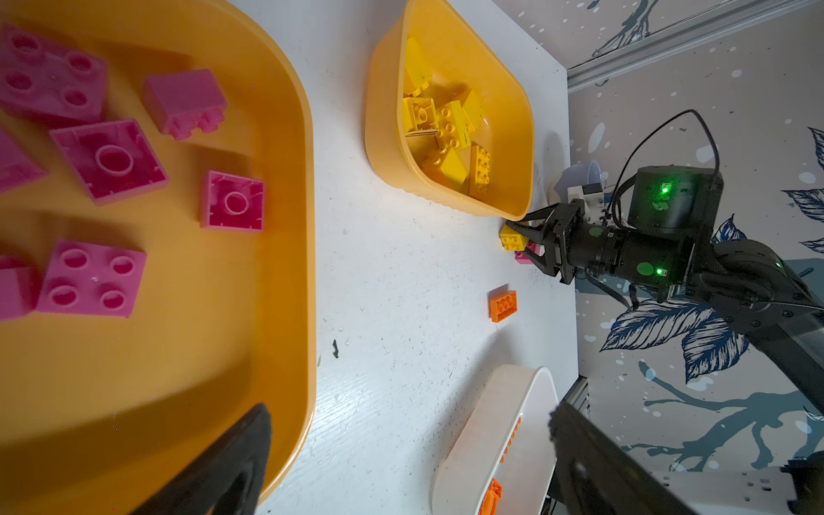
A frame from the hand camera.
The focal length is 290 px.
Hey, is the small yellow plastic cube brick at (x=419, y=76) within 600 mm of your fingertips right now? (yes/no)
yes
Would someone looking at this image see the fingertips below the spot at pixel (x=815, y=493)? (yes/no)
no
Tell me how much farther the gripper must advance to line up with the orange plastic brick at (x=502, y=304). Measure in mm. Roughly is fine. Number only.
296
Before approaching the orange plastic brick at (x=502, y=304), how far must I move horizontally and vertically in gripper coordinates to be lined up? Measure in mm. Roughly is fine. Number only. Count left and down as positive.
-144, 177
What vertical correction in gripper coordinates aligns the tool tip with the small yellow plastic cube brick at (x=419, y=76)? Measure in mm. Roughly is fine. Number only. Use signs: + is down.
-104
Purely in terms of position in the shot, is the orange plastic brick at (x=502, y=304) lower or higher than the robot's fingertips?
higher
